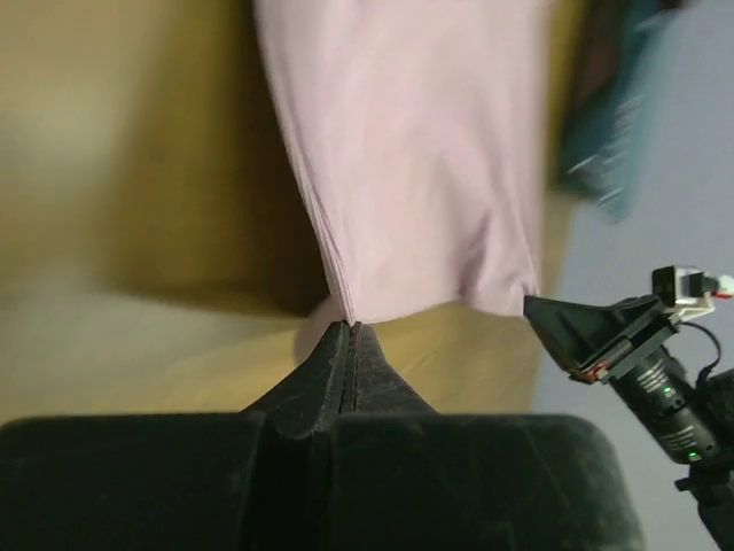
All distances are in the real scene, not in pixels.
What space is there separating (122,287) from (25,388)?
43mm

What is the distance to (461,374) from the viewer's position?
1.505 ft

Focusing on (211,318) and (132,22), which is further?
(211,318)

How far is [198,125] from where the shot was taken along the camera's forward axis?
6.69 inches

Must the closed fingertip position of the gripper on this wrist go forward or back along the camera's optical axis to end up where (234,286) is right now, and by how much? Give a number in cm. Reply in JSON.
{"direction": "forward", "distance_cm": 5.3}

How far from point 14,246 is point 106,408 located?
0.225 ft

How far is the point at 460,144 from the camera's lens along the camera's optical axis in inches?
13.06

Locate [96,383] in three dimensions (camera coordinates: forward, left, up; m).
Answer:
(0.163, 0.100, -0.037)

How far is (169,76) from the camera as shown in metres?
0.156

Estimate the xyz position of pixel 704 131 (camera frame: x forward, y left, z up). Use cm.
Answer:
(68.7, -51.8, 23.3)

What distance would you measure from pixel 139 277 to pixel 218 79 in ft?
0.265

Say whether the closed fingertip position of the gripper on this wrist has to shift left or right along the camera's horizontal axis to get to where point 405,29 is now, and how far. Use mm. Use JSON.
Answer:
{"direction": "right", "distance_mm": 26}

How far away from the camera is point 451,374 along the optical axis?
0.435m

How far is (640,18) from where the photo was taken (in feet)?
1.773

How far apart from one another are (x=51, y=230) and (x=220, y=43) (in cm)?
9.1

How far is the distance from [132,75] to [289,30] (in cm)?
7.2

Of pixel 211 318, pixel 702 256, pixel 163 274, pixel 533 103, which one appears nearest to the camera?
pixel 163 274

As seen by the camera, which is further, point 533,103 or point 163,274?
point 533,103

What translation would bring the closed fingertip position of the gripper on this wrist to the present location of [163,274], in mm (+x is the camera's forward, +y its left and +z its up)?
(24, 74, 19)

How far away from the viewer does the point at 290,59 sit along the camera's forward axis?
19.2cm

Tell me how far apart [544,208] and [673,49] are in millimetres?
402

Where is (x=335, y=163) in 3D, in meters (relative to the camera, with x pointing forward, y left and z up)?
(0.231, 0.018, 0.061)

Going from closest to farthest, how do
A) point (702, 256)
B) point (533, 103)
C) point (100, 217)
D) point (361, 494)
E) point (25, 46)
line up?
point (361, 494) → point (25, 46) → point (100, 217) → point (533, 103) → point (702, 256)

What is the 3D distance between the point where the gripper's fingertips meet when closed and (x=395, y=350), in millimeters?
189

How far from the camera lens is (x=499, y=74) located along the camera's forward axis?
1.191ft

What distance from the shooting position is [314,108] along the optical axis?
0.210 meters

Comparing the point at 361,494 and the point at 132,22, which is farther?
the point at 132,22
